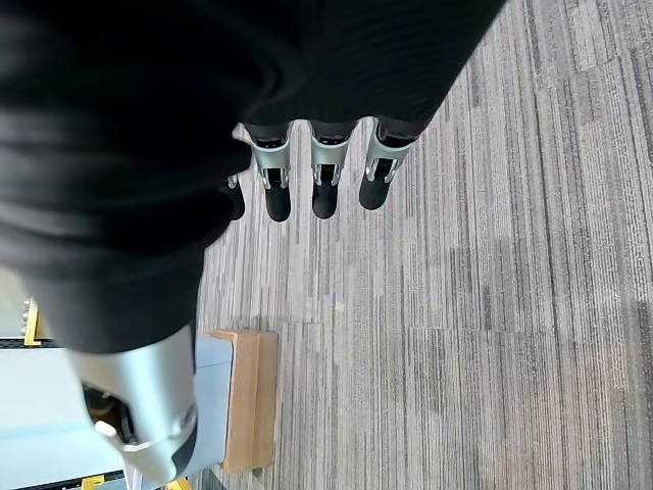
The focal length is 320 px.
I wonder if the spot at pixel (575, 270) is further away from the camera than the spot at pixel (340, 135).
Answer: yes
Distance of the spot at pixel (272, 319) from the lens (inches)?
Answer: 41 inches, roughly.
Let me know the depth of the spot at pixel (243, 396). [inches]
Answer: Somewhere near 38 inches.
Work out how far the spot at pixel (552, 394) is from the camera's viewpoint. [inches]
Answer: Depth: 19 inches.
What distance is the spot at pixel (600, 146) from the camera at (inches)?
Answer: It's about 18 inches away.
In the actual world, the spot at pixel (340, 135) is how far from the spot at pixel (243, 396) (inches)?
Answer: Straight line: 39 inches.
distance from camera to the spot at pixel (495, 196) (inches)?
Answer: Around 22 inches.
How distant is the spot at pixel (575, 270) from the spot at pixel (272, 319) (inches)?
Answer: approx 31 inches
